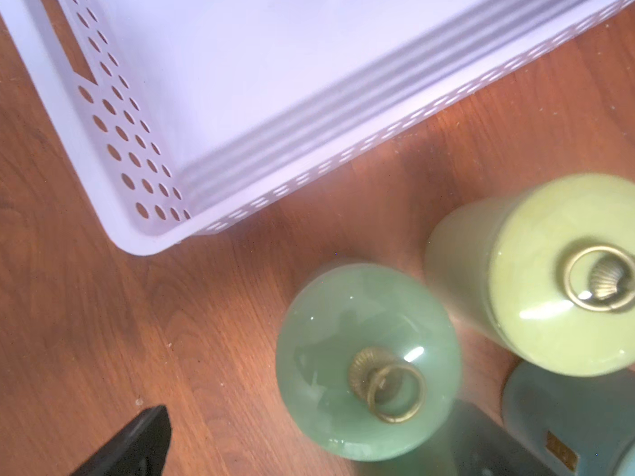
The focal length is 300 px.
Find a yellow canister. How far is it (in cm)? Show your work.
Pixel: (556, 266)
Opposite edges: (534, 188), (588, 376)
Apparent span = √((588 − 534)² + (376 − 188)²) = 196 px
Actual span ≈ 7.6 cm
Distance from the camera = focal length × actual span ÷ apparent span = 300 × 7.6 ÷ 196 = 11.6 cm
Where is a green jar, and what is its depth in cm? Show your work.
Pixel: (367, 347)
Opposite edges: (279, 334), (456, 391)
Apparent span = √((456 − 279)² + (391 − 334)²) = 186 px
Actual span ≈ 7.8 cm
Distance from the camera = focal length × actual span ÷ apparent span = 300 × 7.8 ÷ 186 = 12.6 cm
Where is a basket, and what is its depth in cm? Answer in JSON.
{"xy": [259, 70], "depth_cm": 21.1}
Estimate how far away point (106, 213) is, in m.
0.134
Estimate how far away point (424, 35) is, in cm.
20.6
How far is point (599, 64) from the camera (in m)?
0.203
